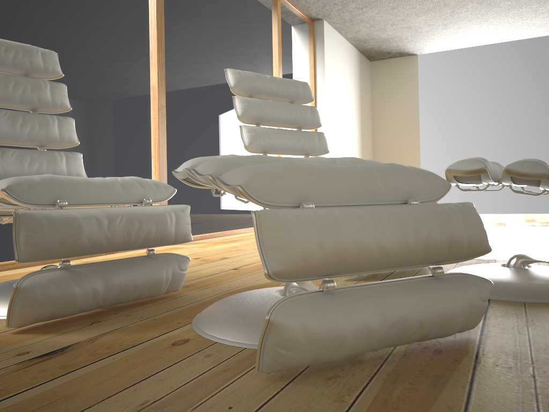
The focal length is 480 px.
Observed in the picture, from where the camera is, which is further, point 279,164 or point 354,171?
point 354,171

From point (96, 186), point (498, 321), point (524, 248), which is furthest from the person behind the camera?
point (524, 248)

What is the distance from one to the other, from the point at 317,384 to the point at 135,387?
312 millimetres

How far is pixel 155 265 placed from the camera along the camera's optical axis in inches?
57.4

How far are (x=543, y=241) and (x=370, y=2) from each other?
132 inches

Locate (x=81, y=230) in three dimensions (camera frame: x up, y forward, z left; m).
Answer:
(-0.10, 1.22, 0.49)

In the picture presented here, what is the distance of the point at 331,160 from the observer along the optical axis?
1.21 metres

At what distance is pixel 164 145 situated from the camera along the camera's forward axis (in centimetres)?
327

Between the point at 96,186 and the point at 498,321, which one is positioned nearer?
the point at 498,321

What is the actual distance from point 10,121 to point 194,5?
227 cm

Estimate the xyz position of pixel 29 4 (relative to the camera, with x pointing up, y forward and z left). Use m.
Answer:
(0.94, 2.39, 1.24)

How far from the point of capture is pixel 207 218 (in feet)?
12.3

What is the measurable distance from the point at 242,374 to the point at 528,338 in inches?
25.2

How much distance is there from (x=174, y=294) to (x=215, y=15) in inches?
116

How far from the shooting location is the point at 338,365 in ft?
2.96

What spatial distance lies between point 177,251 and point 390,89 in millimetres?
5572

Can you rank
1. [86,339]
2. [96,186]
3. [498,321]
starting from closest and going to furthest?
[86,339] < [498,321] < [96,186]

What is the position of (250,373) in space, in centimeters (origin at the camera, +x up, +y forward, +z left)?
(-33, 87, 4)

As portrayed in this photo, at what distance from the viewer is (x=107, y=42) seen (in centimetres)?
285

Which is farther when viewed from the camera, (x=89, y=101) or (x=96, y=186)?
(x=89, y=101)

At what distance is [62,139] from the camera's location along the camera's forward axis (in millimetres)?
1903

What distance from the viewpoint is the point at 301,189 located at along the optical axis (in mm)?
952

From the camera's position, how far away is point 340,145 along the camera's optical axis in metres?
6.20
